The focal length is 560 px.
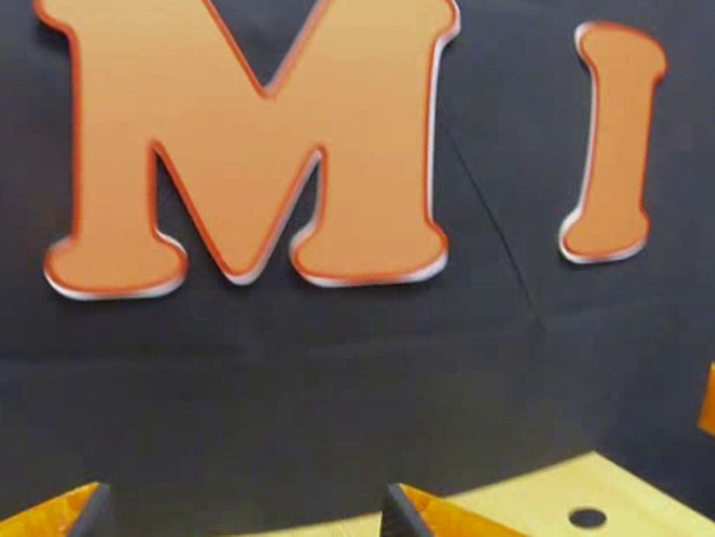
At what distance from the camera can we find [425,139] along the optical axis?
449 mm

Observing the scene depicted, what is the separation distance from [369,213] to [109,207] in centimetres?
20.5

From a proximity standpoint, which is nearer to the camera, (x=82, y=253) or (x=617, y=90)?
(x=82, y=253)

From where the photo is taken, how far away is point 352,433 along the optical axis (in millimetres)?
545

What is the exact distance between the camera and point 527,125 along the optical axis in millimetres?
492

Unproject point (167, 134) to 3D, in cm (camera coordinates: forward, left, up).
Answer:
(36.5, 13.3, 10.9)

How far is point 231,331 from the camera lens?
451 millimetres

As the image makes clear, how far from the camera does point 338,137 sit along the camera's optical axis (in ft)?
1.371

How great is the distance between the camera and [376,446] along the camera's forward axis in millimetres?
565

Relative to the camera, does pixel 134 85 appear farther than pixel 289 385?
No

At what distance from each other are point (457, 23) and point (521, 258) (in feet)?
0.857

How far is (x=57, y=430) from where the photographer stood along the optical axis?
0.417 metres

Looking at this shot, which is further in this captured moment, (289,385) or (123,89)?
(289,385)

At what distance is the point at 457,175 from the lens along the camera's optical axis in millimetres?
478

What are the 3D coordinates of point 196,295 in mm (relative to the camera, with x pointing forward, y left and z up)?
(427, 128, -25)

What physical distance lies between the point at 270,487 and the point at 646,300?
0.541 m

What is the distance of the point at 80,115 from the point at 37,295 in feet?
0.532

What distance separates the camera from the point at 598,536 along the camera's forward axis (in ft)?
1.899

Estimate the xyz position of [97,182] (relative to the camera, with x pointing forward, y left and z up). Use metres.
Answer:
(0.358, 0.183, 0.070)

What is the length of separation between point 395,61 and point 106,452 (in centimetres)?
46.2

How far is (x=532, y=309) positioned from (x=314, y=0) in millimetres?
404
